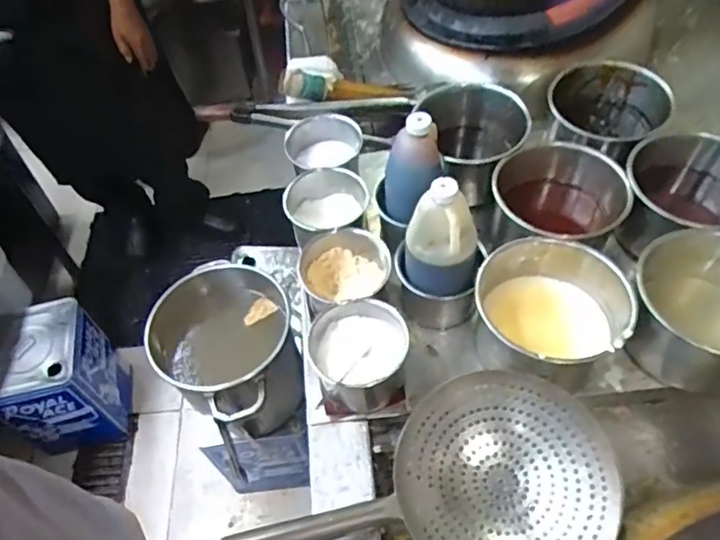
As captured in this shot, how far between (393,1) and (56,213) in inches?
62.60

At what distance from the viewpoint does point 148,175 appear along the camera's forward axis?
6.806 feet

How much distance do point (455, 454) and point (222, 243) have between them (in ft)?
4.92

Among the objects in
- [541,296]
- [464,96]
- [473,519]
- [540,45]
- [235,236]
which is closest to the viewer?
[473,519]

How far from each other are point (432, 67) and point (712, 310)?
67.4 centimetres

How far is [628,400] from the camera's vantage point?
2.564ft

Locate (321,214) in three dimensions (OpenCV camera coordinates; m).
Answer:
(-0.065, -0.092, 0.935)

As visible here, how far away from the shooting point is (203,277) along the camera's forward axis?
1.15 m

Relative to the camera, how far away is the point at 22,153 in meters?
1.88

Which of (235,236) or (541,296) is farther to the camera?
(235,236)

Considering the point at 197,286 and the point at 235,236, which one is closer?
the point at 197,286

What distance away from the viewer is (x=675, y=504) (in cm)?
62.1

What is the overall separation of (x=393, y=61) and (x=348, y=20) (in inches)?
7.74

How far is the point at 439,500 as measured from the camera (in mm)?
700

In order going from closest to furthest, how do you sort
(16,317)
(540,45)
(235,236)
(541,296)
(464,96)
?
1. (541,296)
2. (464,96)
3. (540,45)
4. (16,317)
5. (235,236)

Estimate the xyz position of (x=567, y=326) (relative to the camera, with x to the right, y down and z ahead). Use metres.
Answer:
(0.290, 0.080, 0.803)

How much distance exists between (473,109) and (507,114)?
0.06m

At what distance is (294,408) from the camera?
114.5cm

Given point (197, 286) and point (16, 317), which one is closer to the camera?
point (197, 286)

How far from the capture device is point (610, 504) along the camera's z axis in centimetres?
64.0

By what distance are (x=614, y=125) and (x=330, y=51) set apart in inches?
25.65

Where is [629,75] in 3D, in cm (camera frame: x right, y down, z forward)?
(43.8, -31.8, 93.9)

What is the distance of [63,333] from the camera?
1.40 metres
